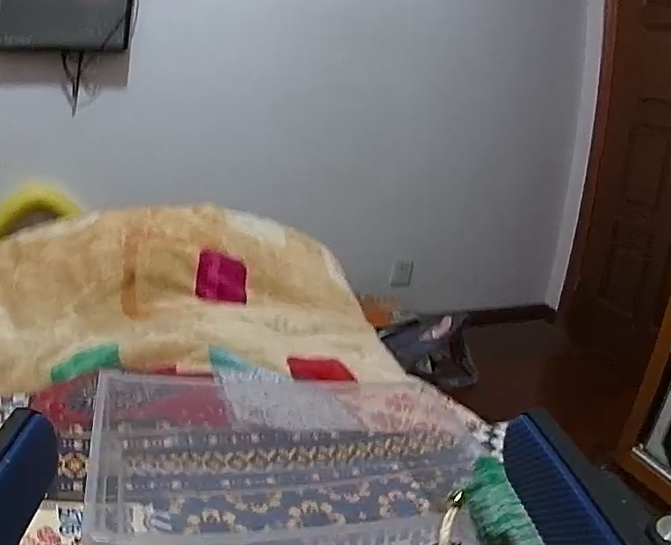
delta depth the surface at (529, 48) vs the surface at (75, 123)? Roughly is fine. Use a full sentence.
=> The camera's distance to the surface at (529, 48) is greater than its distance to the surface at (75, 123) by 57 centimeters.
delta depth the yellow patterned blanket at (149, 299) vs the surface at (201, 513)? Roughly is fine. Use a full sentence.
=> The camera's distance to the yellow patterned blanket at (149, 299) is greater than its distance to the surface at (201, 513) by 43 centimeters.
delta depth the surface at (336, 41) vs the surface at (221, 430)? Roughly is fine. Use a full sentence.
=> The camera's distance to the surface at (336, 41) is greater than its distance to the surface at (221, 430) by 122 centimeters.
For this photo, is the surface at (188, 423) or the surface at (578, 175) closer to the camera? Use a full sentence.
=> Measured from the camera, the closer of the surface at (188, 423) and the surface at (578, 175) is the surface at (188, 423).
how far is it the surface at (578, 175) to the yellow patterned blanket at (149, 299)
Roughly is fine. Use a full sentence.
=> A string stretched from the surface at (578, 175) to the yellow patterned blanket at (149, 299) would measure 210 centimeters.
